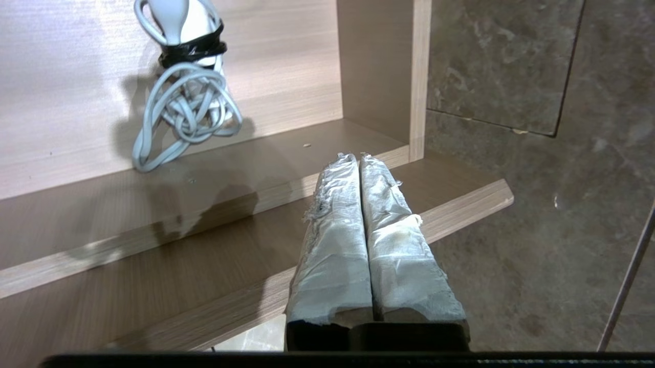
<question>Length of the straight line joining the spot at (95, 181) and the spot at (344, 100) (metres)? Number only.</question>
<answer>0.250</answer>
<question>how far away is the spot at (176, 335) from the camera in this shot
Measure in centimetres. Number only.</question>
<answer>16.1</answer>
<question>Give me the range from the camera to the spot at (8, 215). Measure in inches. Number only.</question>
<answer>9.1</answer>
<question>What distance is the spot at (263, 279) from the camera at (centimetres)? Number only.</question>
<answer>18.2</answer>
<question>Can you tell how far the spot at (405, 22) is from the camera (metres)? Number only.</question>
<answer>0.257</answer>
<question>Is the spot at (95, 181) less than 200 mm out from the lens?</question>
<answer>no</answer>
